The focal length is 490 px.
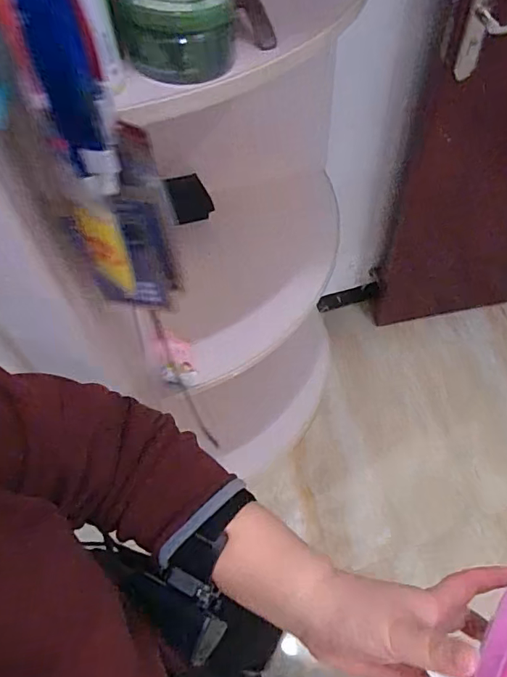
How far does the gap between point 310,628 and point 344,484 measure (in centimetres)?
116.4

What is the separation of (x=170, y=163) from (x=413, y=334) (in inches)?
39.76

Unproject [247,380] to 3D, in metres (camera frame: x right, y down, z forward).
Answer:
(-0.009, 0.133, 1.572)

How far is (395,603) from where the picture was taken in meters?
0.277

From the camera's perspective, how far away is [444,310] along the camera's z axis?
169.3 cm

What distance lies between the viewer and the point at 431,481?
1407 mm

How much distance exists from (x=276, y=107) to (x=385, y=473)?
104.0cm

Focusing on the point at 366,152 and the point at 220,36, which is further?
the point at 366,152

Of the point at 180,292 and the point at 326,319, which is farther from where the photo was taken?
the point at 326,319

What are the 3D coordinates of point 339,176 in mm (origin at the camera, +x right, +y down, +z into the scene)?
(265, -482, 1436)

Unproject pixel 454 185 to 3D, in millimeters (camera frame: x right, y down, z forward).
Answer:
(609, -459, 1406)

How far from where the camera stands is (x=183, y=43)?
435 mm

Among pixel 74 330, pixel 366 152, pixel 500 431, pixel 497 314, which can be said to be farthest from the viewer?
pixel 497 314

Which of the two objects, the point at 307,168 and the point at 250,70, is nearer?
the point at 250,70

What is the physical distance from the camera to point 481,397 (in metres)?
1.572

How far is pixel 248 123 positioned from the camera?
1.024 meters

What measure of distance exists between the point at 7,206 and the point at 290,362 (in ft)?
4.293

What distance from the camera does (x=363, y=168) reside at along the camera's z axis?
1.402 meters

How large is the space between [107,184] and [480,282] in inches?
61.08

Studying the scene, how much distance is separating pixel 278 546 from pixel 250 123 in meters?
0.917

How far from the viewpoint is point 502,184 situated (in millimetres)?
1377

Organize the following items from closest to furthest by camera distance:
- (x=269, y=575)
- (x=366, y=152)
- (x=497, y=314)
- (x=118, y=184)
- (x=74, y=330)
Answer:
(x=269, y=575), (x=118, y=184), (x=74, y=330), (x=366, y=152), (x=497, y=314)

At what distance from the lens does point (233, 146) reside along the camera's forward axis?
1.080 m
